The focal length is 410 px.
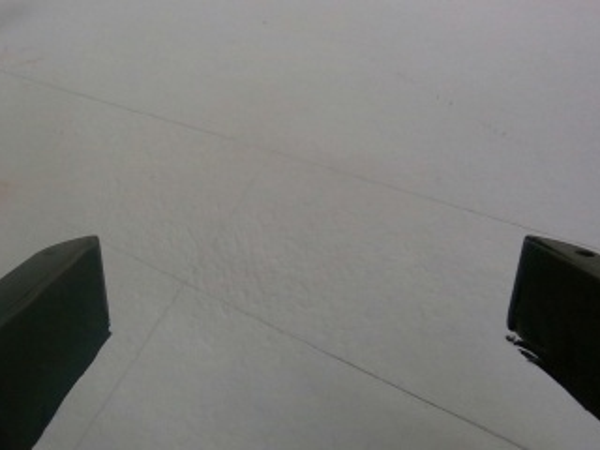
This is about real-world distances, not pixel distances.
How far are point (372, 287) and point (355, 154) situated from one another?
81 millimetres

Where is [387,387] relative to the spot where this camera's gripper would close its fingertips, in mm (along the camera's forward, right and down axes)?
(56, 35, 60)

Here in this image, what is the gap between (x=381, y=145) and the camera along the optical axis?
0.236m

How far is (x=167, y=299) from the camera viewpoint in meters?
0.198

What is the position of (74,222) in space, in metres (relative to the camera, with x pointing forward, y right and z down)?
(0.229, -0.132, -0.002)

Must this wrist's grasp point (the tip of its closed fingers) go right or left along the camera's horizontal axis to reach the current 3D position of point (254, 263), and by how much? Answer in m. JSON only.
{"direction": "left", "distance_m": 0.024}

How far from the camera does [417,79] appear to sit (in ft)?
0.857

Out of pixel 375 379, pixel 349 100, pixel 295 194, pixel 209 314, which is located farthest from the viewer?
pixel 349 100

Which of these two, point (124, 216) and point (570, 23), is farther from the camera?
point (570, 23)

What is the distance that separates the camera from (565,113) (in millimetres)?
235

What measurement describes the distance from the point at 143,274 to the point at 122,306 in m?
0.019

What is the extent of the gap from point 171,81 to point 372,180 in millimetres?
167

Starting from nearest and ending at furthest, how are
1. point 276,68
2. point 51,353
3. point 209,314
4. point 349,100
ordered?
point 51,353 → point 209,314 → point 349,100 → point 276,68

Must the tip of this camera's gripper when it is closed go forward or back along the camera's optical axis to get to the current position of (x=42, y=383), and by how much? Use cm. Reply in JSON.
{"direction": "back", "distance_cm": 4.7}

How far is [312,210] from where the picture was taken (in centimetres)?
21.7

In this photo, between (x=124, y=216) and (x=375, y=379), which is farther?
(x=124, y=216)

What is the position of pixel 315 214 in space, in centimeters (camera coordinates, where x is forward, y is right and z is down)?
(21.6, 0.8, -0.5)

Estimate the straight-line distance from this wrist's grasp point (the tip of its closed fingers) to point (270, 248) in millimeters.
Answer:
96

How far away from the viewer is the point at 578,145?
0.223 meters

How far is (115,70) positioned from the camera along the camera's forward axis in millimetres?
303

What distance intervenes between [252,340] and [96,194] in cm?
13.6

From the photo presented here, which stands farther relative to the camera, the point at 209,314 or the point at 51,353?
the point at 209,314

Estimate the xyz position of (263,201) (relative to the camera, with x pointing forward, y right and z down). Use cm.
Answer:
(22.3, -2.0, -1.3)

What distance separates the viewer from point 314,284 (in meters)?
0.195

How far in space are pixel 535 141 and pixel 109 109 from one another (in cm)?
26.8

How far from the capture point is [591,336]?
7.5 centimetres

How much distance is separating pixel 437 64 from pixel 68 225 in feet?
0.815
